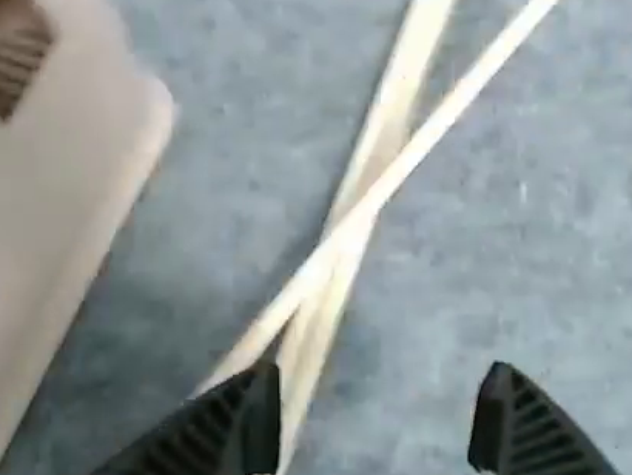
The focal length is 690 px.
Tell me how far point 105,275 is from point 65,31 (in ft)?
0.212

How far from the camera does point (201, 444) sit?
4.05 inches

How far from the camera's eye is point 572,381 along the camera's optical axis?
0.529 feet

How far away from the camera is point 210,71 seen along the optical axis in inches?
7.81

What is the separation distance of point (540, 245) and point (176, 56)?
0.113m

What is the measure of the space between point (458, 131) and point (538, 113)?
22mm

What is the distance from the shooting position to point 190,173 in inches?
7.37

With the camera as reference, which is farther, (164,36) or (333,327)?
(164,36)

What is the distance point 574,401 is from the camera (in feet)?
0.524

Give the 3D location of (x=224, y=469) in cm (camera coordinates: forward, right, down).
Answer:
(10.1, -1.3, 3.4)

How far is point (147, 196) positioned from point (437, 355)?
8.6cm

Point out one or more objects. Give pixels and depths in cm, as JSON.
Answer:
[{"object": "chopsticks", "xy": [400, 158], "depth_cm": 18.3}]

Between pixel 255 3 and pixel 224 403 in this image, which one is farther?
pixel 255 3

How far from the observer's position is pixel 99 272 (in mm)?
178

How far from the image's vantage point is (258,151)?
18.8cm

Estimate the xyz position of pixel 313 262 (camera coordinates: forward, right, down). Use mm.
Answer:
(173, -1, 6)

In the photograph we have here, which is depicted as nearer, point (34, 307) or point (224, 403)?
point (224, 403)

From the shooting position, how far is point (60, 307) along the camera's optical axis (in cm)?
17.0
